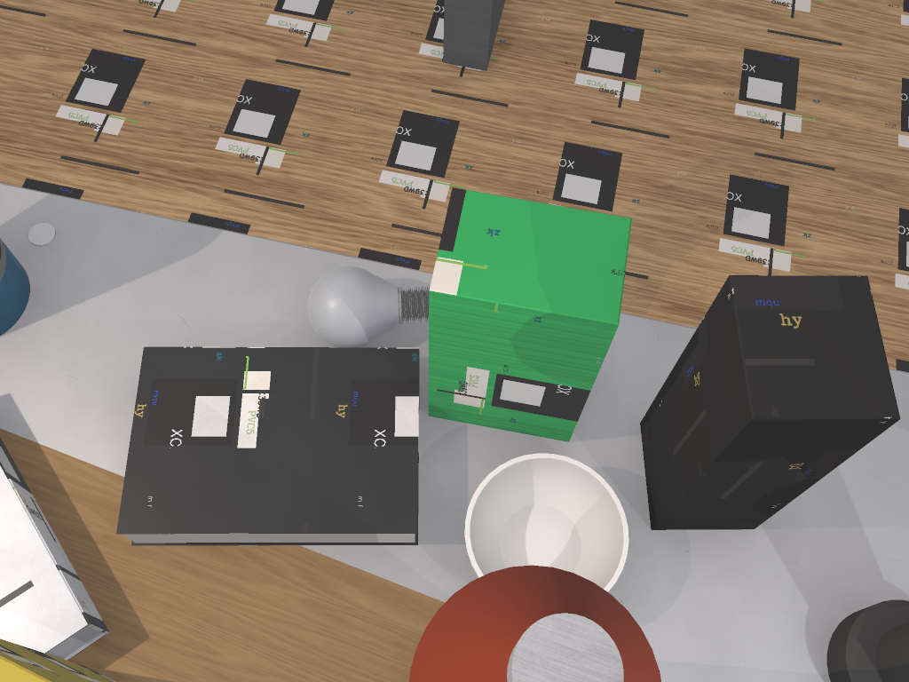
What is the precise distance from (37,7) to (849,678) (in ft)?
5.36

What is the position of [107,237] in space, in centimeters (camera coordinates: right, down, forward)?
(-24.6, -7.3, 65.9)

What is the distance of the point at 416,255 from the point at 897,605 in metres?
0.98

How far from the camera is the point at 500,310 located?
455 millimetres

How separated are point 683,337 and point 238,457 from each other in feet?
1.00

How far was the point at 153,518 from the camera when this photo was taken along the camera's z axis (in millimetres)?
543

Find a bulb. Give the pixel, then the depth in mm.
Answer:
[361,306], 585 mm

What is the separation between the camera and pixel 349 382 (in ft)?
1.91

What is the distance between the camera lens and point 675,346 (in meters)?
0.64

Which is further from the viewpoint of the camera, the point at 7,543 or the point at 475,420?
the point at 475,420

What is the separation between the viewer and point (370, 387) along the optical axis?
0.58m

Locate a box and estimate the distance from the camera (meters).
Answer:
(765,400), 0.403 meters

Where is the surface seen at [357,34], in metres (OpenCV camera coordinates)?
(-0.168, -0.530, 1.606)

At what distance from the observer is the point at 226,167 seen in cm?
148.1

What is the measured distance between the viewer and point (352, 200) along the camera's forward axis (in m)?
1.46

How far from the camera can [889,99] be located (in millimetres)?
1577

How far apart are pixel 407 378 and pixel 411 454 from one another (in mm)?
50

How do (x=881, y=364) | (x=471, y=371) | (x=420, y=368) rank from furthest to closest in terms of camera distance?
(x=420, y=368) > (x=471, y=371) > (x=881, y=364)
